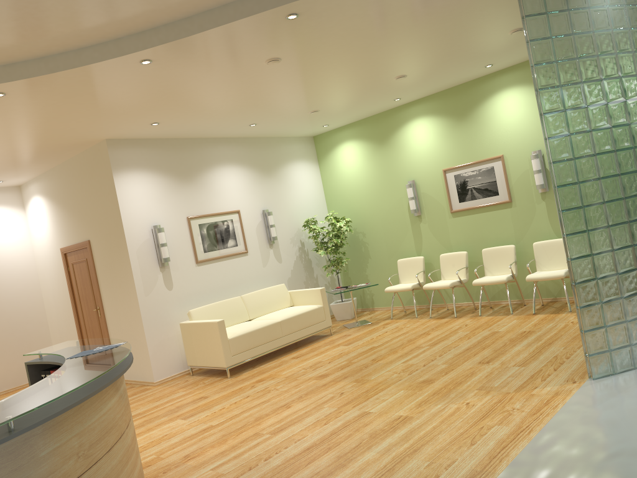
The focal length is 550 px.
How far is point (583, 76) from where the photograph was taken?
178 inches

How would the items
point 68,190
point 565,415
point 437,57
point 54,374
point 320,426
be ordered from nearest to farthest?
point 54,374 → point 565,415 → point 320,426 → point 437,57 → point 68,190

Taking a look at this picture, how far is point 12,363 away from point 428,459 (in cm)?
790

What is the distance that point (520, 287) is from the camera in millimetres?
8073

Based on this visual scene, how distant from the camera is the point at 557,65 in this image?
447cm

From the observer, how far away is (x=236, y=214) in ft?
28.7

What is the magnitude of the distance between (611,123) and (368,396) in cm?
318

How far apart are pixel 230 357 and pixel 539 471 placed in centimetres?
451

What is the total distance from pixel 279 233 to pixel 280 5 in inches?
215

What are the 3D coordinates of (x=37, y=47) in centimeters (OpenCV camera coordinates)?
(-226, -154, 443)

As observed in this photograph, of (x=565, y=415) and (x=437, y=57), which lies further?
(x=437, y=57)

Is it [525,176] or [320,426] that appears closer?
[320,426]

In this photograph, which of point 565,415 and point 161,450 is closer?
point 565,415

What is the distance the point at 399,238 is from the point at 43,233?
593 centimetres

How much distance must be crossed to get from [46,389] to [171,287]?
5.16m

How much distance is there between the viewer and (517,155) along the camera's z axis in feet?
25.7

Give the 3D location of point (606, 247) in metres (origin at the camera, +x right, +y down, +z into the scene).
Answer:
(2.36, 0.07, 4.53)

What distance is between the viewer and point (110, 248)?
766 cm

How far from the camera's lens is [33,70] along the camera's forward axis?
4639 mm

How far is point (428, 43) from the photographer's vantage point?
587 centimetres

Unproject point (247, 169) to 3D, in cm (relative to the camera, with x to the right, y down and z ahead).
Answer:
(-117, -114, 904)

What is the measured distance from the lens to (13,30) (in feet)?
13.3

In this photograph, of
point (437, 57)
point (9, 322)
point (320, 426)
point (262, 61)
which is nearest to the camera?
point (320, 426)
